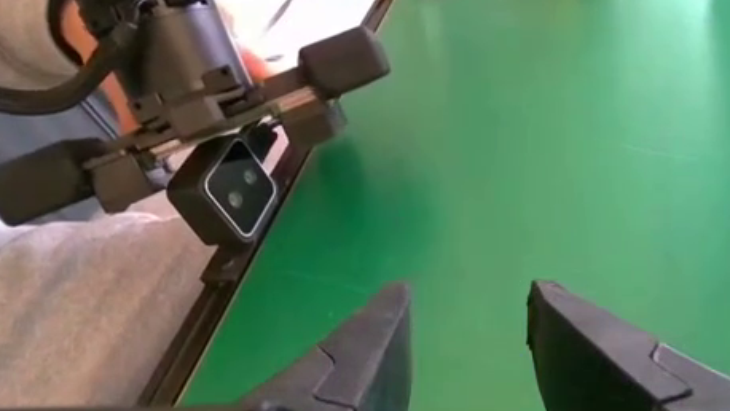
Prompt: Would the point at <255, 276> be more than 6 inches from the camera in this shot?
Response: yes

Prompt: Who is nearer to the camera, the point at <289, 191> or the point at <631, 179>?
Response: the point at <631, 179>

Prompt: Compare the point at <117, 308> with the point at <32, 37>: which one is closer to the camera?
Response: the point at <32, 37>

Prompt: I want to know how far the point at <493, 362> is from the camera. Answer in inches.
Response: 7.9 inches

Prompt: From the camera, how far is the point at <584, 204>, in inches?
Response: 9.5 inches

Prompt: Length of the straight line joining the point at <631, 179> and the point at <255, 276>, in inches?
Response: 7.8 inches

